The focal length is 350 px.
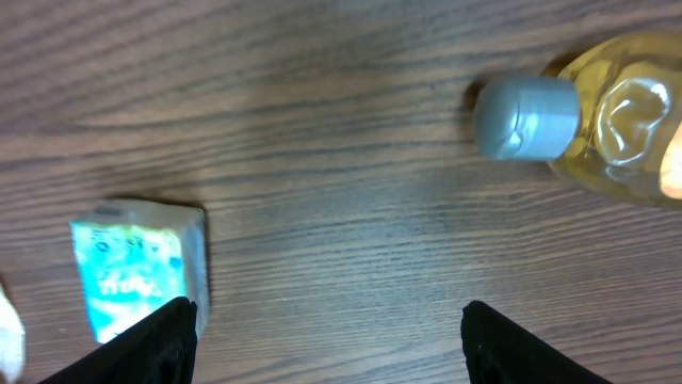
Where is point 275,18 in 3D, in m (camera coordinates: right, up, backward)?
(-0.025, 0.069, -0.139)

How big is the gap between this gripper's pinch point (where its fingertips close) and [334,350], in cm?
13.1

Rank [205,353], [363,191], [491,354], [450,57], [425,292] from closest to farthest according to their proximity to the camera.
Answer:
[491,354] → [450,57] → [363,191] → [425,292] → [205,353]

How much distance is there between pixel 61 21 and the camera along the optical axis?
0.464 feet

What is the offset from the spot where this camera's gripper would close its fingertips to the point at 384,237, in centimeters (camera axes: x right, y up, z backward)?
(2.4, 1.1, -8.3)

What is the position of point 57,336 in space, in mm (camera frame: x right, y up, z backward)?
(-174, -91, -213)

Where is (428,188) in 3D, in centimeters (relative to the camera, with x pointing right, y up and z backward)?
(4.4, 0.1, -16.6)

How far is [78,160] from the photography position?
0.165m

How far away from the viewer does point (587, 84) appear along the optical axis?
0.403 feet

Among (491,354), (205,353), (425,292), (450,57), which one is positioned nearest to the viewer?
(491,354)

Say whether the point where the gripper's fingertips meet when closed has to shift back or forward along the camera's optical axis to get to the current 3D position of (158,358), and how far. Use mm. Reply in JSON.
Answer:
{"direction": "back", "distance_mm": 19}

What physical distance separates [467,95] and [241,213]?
12.0cm

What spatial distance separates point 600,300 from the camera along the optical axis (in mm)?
190

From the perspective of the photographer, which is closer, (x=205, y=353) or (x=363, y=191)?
(x=363, y=191)

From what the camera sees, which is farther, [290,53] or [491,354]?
[290,53]

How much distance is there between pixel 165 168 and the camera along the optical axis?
165mm

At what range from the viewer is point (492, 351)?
7.7cm

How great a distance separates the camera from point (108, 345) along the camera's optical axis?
67 mm

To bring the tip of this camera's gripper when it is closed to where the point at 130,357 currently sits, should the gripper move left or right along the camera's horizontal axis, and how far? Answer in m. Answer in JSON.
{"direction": "left", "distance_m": 0.040}

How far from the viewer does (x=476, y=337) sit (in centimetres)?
8.5

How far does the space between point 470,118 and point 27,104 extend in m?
0.199

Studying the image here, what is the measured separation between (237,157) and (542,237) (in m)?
0.157

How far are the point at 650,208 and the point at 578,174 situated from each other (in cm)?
7.1

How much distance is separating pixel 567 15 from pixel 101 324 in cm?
24.7

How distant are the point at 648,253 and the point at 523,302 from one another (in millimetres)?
66

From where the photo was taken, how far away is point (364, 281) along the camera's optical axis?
0.189 meters

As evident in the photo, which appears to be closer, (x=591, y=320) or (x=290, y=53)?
(x=290, y=53)
